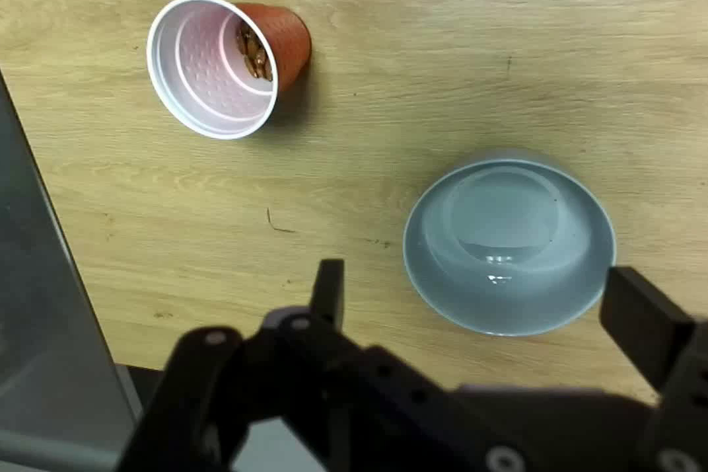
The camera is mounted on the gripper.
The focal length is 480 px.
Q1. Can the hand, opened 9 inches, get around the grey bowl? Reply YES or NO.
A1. YES

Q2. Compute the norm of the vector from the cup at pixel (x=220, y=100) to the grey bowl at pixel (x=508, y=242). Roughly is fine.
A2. 12 inches

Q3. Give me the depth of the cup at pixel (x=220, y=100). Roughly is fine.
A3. 16 inches

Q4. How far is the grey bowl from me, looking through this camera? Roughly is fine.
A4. 19 inches

